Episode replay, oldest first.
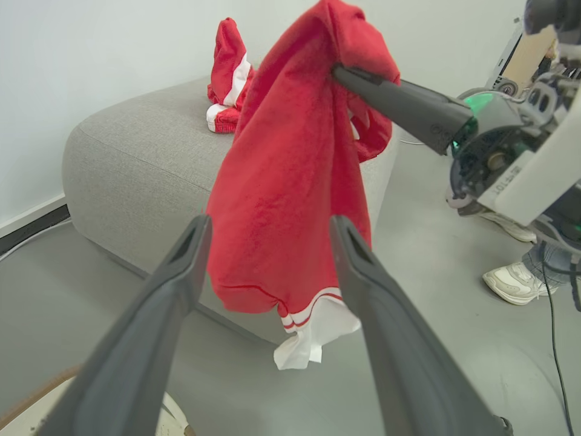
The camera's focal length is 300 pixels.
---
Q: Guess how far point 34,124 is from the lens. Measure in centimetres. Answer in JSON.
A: {"answer_cm": 55.0}
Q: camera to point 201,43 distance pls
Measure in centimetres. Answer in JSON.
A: {"answer_cm": 82.7}
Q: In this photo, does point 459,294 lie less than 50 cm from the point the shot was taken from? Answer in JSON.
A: {"answer": false}
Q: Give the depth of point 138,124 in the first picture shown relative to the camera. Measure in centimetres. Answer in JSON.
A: {"answer_cm": 49.0}
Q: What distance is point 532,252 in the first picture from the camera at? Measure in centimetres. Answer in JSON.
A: {"answer_cm": 84.8}
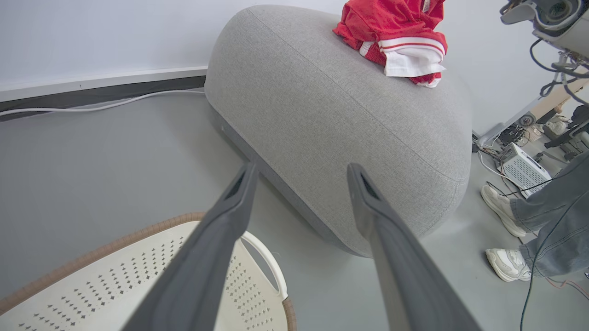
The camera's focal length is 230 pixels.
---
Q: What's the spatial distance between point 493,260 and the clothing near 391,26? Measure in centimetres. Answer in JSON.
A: {"answer_cm": 87.1}
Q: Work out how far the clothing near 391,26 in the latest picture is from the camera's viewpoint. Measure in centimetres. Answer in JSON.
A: {"answer_cm": 39.7}
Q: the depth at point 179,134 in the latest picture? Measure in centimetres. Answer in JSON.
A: {"answer_cm": 55.4}
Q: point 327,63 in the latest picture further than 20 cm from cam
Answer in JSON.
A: {"answer": true}
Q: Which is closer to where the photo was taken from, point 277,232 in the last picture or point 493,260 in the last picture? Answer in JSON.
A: {"answer": "point 277,232 in the last picture"}
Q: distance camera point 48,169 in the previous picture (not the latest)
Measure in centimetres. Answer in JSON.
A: {"answer_cm": 61.1}
